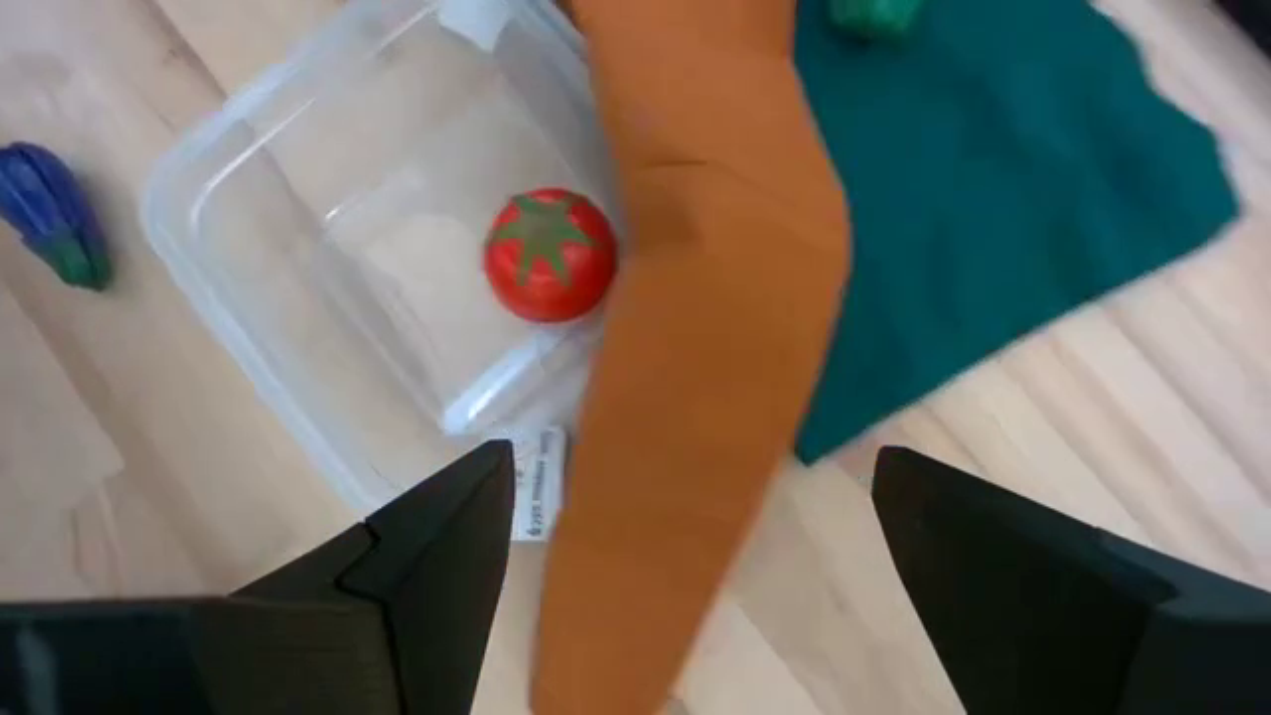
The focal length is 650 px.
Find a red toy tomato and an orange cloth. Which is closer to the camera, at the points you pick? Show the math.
Red toy tomato: at (549, 247), depth ~ 24.7 cm
Orange cloth: at (735, 269), depth ~ 20.9 cm
Comparison: 20.9 < 24.7
Closer to the camera: orange cloth
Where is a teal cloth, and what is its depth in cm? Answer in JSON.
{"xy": [1035, 179], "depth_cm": 28.6}
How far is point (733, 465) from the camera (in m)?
0.23
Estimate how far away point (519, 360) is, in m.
0.29
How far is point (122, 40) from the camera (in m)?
0.32
